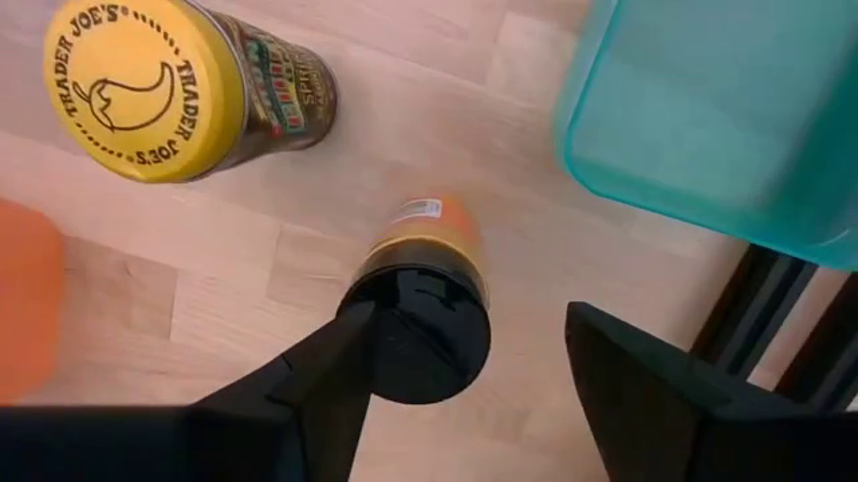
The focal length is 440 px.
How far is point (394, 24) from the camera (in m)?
0.200
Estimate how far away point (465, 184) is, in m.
0.219
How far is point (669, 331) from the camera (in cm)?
23.7
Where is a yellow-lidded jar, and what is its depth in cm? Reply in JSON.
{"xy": [177, 87], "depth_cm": 10.6}
